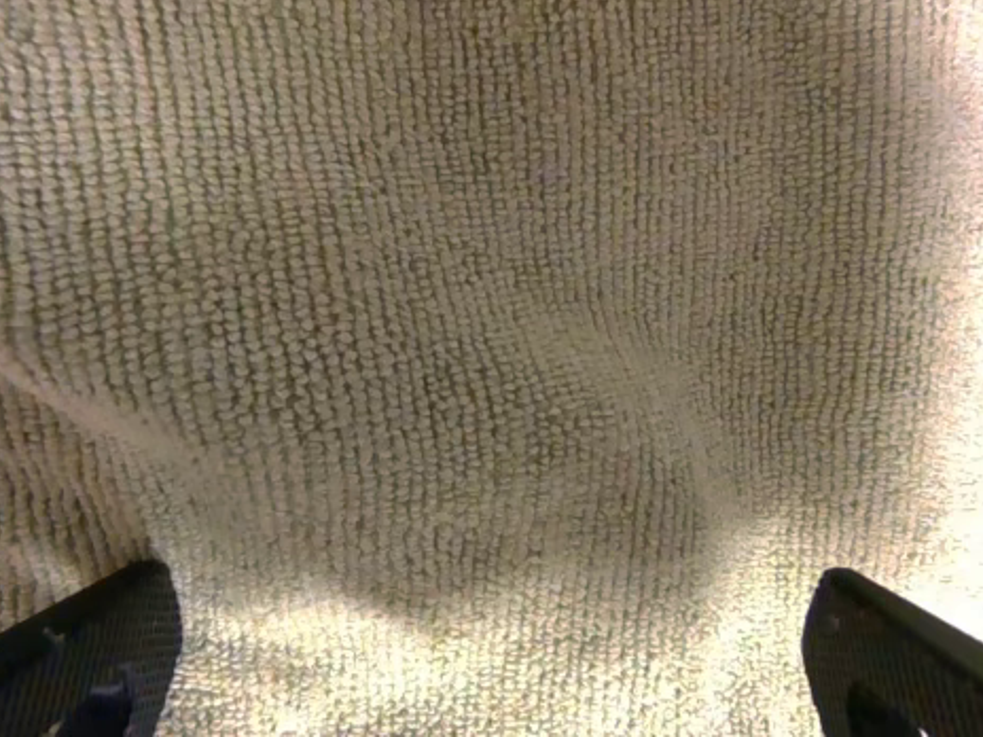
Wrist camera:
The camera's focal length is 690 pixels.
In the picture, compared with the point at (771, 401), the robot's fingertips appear lower.
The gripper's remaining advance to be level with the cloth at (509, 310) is 0.013 m.
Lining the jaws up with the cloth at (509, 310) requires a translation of 0.004 m right and 0.038 m up.
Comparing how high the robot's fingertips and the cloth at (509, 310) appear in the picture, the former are lower.
